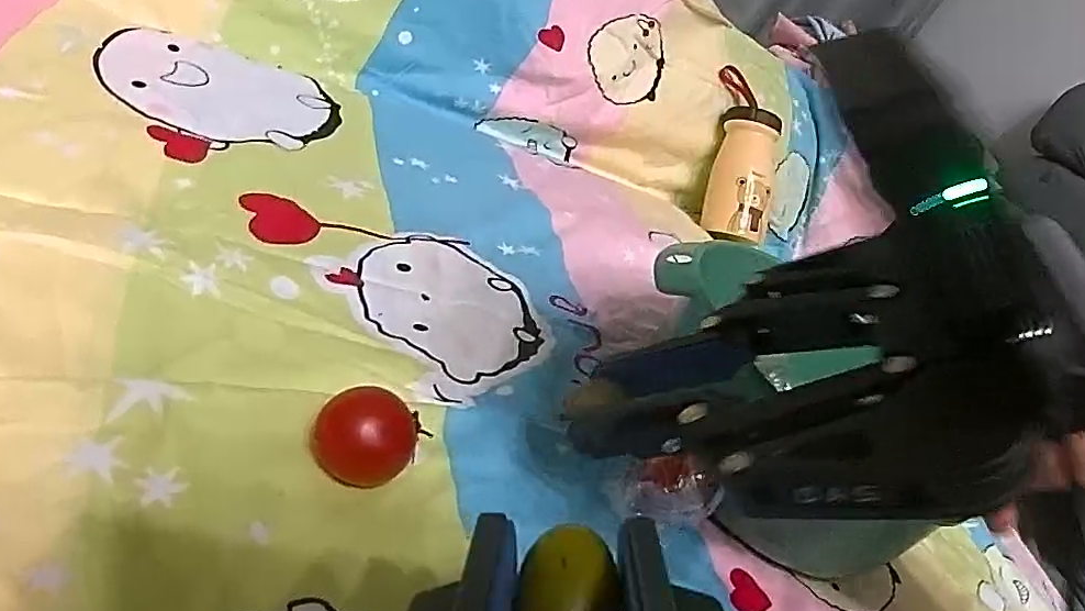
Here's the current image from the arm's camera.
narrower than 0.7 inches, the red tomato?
No.
